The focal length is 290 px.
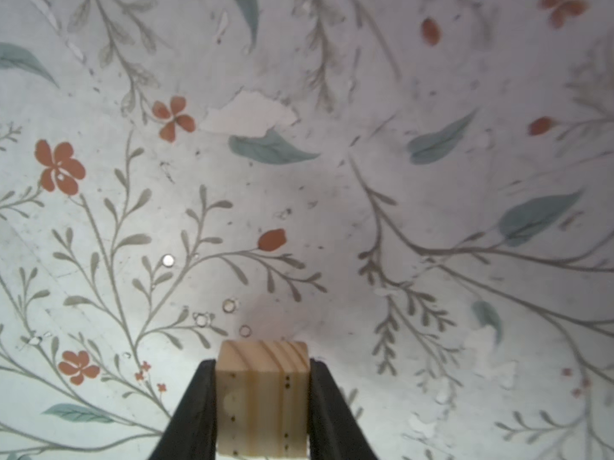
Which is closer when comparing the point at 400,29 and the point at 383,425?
the point at 400,29

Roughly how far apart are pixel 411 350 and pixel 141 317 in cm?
11.0

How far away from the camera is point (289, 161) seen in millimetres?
102

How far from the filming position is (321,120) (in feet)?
0.330

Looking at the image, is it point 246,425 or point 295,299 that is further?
point 295,299

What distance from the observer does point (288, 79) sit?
96mm

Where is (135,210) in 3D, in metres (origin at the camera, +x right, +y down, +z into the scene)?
(-0.064, -0.007, 0.099)

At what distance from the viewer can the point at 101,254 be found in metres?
0.101

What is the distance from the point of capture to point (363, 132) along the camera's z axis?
104mm

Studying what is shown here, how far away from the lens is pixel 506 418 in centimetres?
13.9

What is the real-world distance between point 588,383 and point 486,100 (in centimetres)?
11.8

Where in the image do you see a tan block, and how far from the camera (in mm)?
[263, 404], 86 mm

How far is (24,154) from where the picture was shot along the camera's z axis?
0.291 feet

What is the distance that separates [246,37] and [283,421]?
115 millimetres

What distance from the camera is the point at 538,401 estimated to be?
5.45 inches

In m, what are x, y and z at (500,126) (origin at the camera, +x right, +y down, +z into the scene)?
(0.066, -0.034, 0.109)

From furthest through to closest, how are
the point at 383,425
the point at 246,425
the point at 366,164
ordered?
1. the point at 383,425
2. the point at 366,164
3. the point at 246,425

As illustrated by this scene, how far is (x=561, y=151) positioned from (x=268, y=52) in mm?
108
